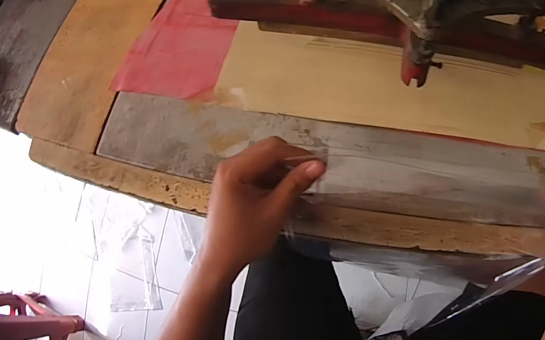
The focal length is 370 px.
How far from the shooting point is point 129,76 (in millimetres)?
478

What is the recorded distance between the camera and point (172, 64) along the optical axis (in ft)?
1.55

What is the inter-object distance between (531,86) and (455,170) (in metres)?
0.17

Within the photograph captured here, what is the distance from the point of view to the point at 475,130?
37.2 centimetres

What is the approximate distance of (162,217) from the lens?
1348 mm

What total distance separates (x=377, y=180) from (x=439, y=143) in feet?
0.28

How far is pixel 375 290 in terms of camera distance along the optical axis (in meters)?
1.16

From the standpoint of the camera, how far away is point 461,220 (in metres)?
0.35

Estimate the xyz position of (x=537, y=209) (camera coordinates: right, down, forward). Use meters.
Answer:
(0.287, 0.053, 0.327)

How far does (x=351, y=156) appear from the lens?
38.9cm

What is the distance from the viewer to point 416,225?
0.36m

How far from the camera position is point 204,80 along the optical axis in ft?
1.49

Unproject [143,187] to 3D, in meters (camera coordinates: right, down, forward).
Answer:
(-0.158, 0.024, 0.421)

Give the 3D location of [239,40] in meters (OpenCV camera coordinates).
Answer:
(-0.050, -0.167, 0.467)
